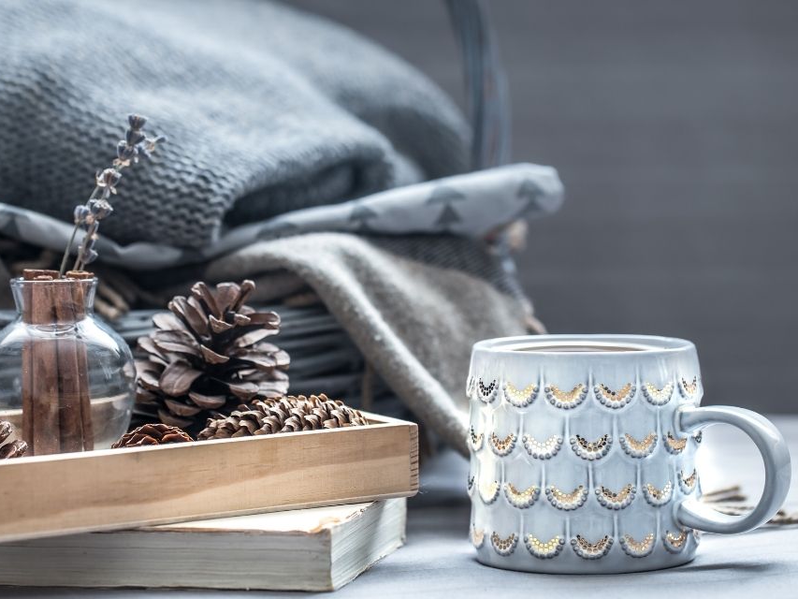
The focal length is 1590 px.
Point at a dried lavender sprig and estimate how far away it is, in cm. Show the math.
Location: (106, 189)
Edges: (61, 275), (145, 118)
Apparent span = √((145 - 61)² + (275 - 118)²) = 178 px
True span ≈ 7.4 cm
Depth = focal length · true span / apparent span = 1590 · 7.4 / 178 = 66.1 cm
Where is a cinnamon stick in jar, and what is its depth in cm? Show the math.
Location: (29, 360)
Edges: (27, 454), (31, 269)
Apparent span = √((31 - 27)² + (454 - 269)²) = 185 px
True span ≈ 7.5 cm
Depth = focal length · true span / apparent span = 1590 · 7.5 / 185 = 64.5 cm
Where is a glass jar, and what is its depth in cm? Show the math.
Location: (58, 369)
Edges: (39, 277), (77, 449)
Apparent span = √((77 - 39)² + (449 - 277)²) = 176 px
True span ≈ 7.2 cm
Depth = focal length · true span / apparent span = 1590 · 7.2 / 176 = 65.0 cm
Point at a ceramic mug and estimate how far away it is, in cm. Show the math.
Location: (599, 453)
Edges: (470, 439), (790, 475)
Apparent span = √((790 - 470)² + (475 - 439)²) = 322 px
True span ≈ 12.6 cm
Depth = focal length · true span / apparent span = 1590 · 12.6 / 322 = 62.2 cm
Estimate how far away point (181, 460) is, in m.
0.609
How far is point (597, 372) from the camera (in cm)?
61.9
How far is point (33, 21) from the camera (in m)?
0.866
